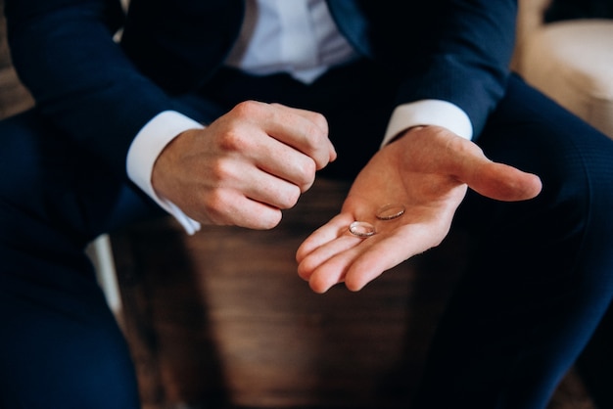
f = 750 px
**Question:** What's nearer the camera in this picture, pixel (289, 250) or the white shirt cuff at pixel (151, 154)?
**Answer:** the white shirt cuff at pixel (151, 154)

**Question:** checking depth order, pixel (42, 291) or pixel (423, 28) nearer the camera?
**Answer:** pixel (42, 291)

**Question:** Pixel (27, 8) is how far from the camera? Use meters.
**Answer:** 0.677 meters

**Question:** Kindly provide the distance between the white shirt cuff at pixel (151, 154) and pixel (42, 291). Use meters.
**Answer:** 0.133 meters

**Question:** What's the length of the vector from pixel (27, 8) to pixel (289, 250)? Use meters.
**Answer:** 0.339 meters

